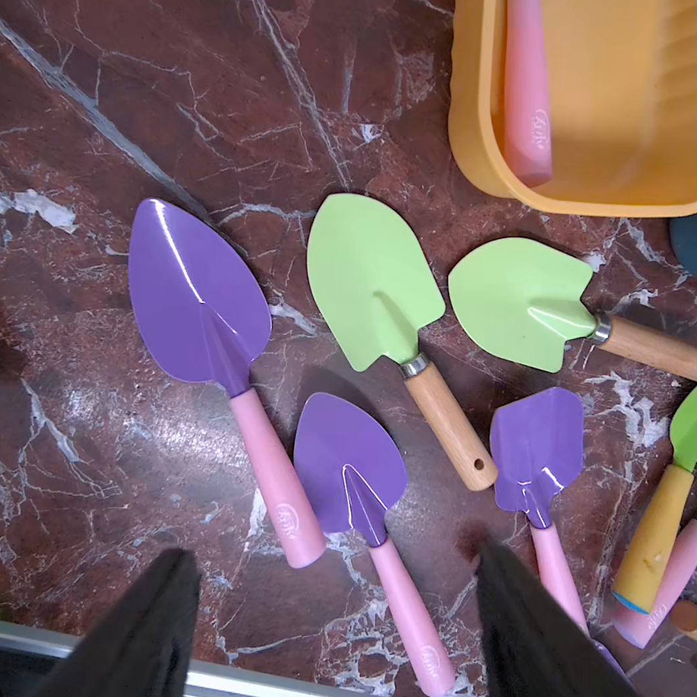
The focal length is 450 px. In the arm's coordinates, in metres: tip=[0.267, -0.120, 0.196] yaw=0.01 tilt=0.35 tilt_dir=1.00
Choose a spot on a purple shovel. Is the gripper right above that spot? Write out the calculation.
Purple shovel: at (201, 316)
Spot straight below the gripper: (274, 350)
Error right in the image ≈ -0.042 m
Error up in the image ≈ 0.023 m
Image right, in the arm's axes = (cos(yaw), sin(yaw)) = (cos(0.01), sin(0.01)) = (1.000, 0.010)
Image up, in the arm's axes = (-sin(yaw), cos(yaw)) = (-0.010, 1.000)
Move = error right · image right + error up · image up = -0.042 · (1.000, 0.010) + 0.023 · (-0.010, 1.000) = (-0.042, 0.023) m
New position = tip + move = (0.267, -0.120) + (-0.042, 0.023) = (0.225, -0.097) m
Distance to move = √((-0.042)² + 0.023²) = 0.048 m
Lined up (within 0.02 m)? 0.048 ≥ 0.02, so no
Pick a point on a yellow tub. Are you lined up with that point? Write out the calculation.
Yellow tub: at (666, 0)
Spot straight below the gripper: (274, 350)
Error right in the image ≈ 0.242 m
Error up in the image ≈ 0.198 m
Image right, in the arm's axes = (cos(yaw), sin(yaw)) = (cos(0.01), sin(0.01)) = (1.000, 0.010)
Image up, in the arm's axes = (-sin(yaw), cos(yaw)) = (-0.010, 1.000)
Move = error right · image right + error up · image up = 0.242 · (1.000, 0.010) + 0.198 · (-0.010, 1.000) = (0.240, 0.200) m
New position = tip + move = (0.267, -0.120) + (0.240, 0.200) = (0.507, 0.080) m
Distance to move = √(0.240² + 0.200²) = 0.312 m
Lined up (within 0.02 m)? 0.312 ≥ 0.02, so no
